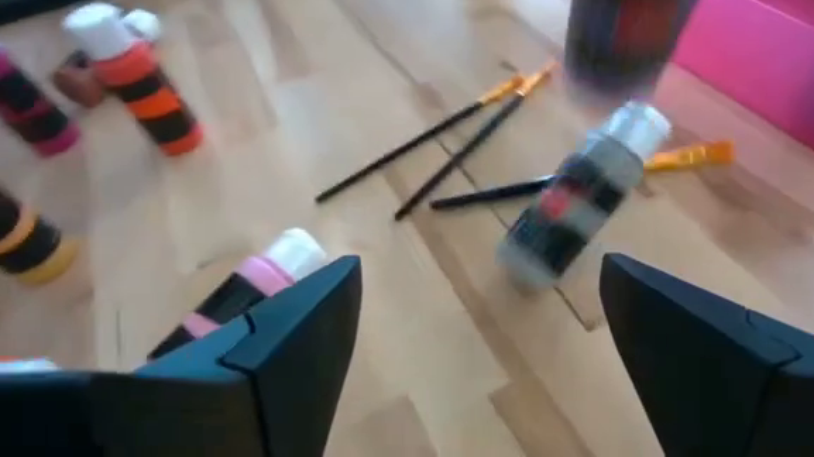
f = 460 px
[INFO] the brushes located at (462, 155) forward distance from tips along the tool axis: 7.6 in.
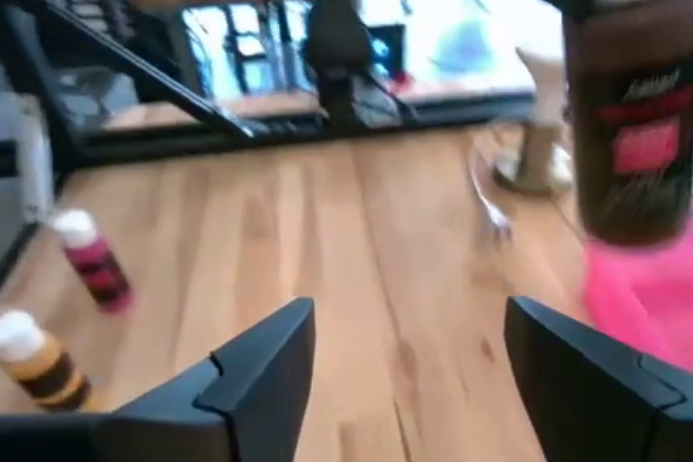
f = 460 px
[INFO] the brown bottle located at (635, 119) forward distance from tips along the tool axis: 1.3 in.
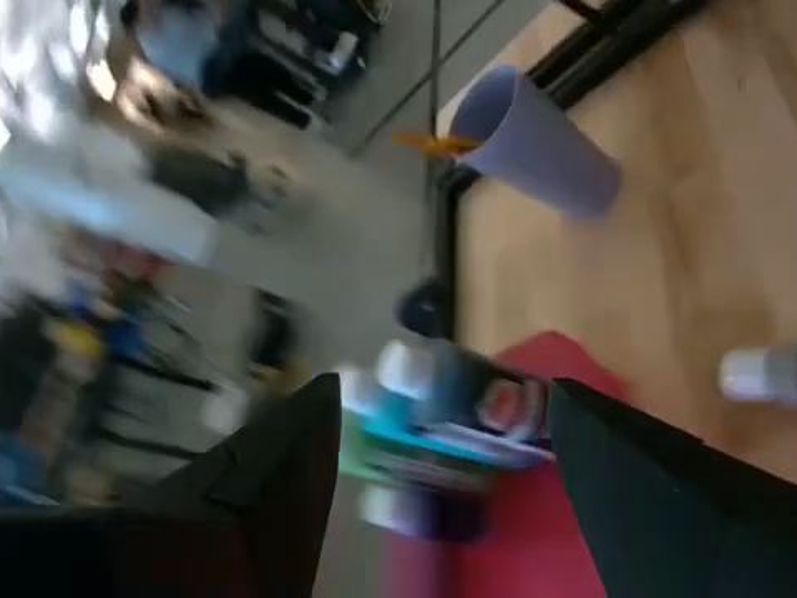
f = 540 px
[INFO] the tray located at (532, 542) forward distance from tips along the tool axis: 8.1 in.
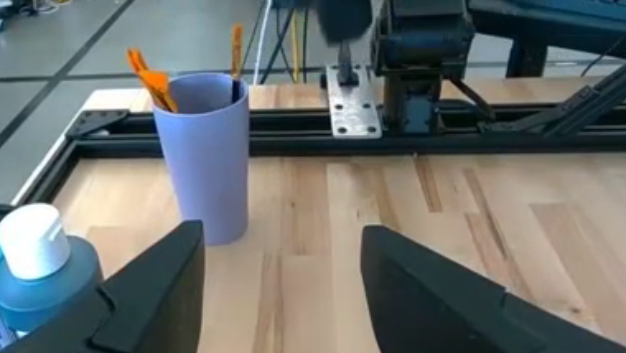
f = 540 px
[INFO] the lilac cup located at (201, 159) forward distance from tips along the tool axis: 11.3 in.
